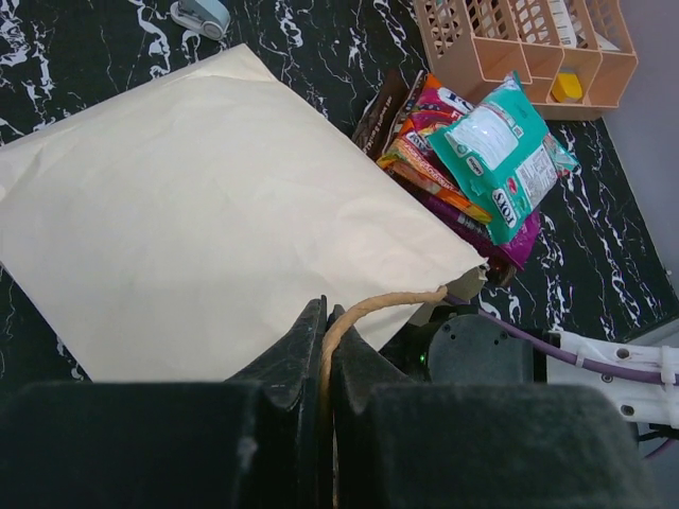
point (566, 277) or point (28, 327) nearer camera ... Point (28, 327)
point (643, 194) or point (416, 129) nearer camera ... Point (416, 129)
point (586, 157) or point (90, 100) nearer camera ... Point (90, 100)
